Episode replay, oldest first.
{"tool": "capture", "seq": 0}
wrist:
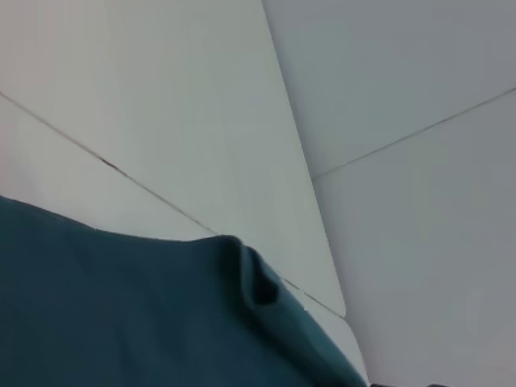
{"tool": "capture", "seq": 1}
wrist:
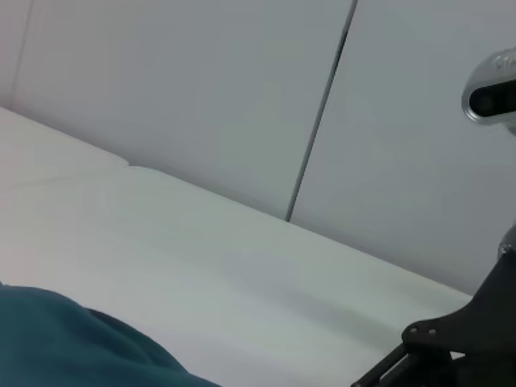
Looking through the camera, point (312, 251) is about 783 mm away.
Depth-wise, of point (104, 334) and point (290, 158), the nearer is point (104, 334).
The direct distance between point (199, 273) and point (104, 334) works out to 277 mm.
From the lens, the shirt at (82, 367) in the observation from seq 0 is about 381 mm away.
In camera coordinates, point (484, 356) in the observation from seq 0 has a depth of 824 mm.
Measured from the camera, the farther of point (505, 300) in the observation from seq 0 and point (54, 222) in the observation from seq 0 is point (505, 300) in the observation from seq 0.
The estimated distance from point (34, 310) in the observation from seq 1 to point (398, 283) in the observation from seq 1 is 476 mm.
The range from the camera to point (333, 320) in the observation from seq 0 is 832 mm.
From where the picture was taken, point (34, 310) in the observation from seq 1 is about 351 mm away.
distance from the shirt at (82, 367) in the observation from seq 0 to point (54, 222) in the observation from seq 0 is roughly 76 mm
